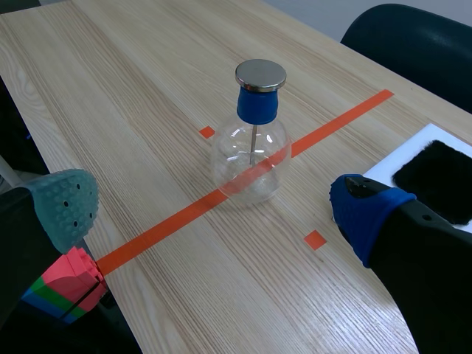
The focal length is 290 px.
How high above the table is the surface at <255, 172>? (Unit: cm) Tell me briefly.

Its height is 6.4 cm.

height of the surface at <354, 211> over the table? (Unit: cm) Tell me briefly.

Its height is 22.4 cm.

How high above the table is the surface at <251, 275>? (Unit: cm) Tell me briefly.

It's 0.0 cm up.

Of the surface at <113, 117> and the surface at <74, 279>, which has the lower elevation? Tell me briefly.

The surface at <113, 117> is lower.

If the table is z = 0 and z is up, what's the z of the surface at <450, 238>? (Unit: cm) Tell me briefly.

Its height is 25.0 cm.

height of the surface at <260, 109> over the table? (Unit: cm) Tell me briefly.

Its height is 13.0 cm.

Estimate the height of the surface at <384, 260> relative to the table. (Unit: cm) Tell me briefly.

Its height is 22.5 cm.

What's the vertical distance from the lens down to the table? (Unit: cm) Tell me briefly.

It's 30.7 cm up.

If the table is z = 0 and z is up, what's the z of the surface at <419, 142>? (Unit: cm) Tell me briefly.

It's 7.9 cm up.

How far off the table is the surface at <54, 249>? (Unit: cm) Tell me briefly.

It's 21.6 cm up.

